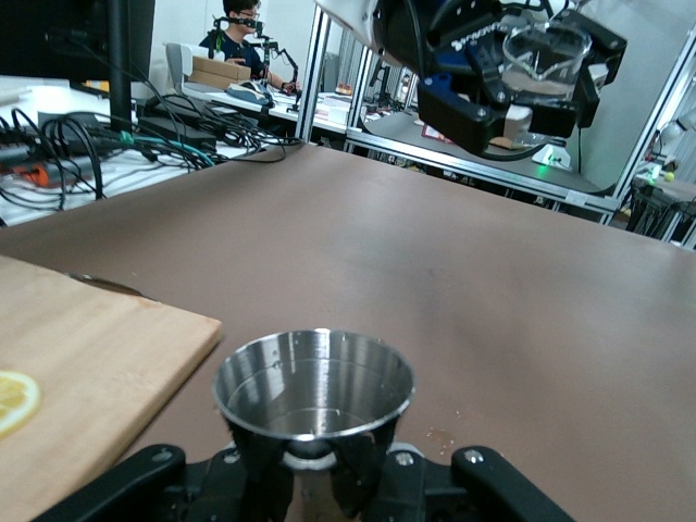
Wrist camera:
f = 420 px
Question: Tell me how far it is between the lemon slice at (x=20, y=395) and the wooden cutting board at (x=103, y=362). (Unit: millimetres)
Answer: ~51 mm.

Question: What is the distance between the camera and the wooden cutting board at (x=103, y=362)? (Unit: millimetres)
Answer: ~299 mm.

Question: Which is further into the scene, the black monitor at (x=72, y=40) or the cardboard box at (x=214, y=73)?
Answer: The cardboard box.

